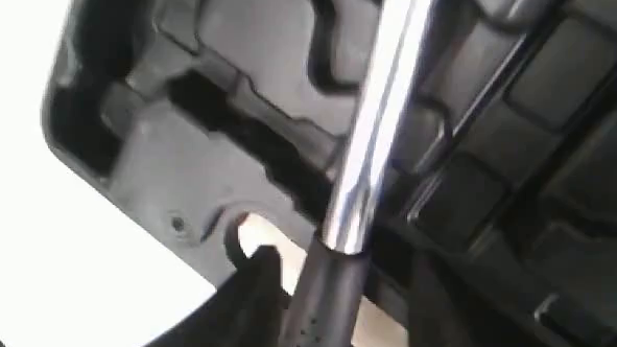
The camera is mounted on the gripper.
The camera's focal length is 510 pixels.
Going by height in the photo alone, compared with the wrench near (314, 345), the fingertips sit higher.
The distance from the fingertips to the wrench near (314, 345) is 0.017 m.
